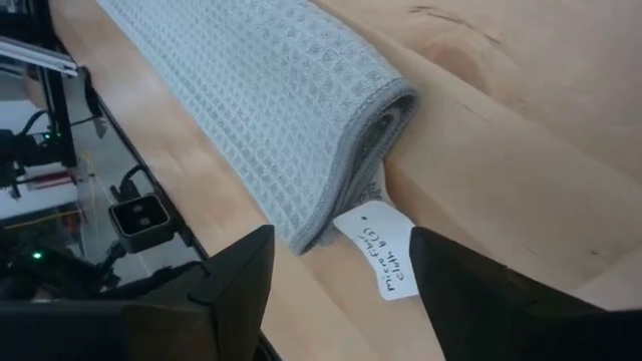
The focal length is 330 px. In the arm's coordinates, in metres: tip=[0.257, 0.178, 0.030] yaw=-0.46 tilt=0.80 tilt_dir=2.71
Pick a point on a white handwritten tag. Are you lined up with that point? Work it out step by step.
White handwritten tag: pixel (373, 225)
Spot straight below the gripper: (417, 199)
Gap right in the image ≈ -0.017 m
Gap up in the image ≈ -0.016 m
Image right, in the arm's axes = (cos(yaw), sin(yaw)) = (cos(-0.46), sin(-0.46)) = (0.896, -0.444)
Image up, in the arm's axes = (-sin(yaw), cos(yaw)) = (0.444, 0.896)
Move = gap right × image right + gap up × image up = -0.017 × (0.896, -0.444) + (-0.016) × (0.444, 0.896) = (-0.022, -0.007) m
Goal = tip + move = (0.257, 0.178) + (-0.022, -0.007) = (0.235, 0.171) m
Distance to move = √((-0.022)² + (-0.007)²) = 0.023 m
Lined up (within 0.02 m)? 0.023 ≥ 0.02, so no
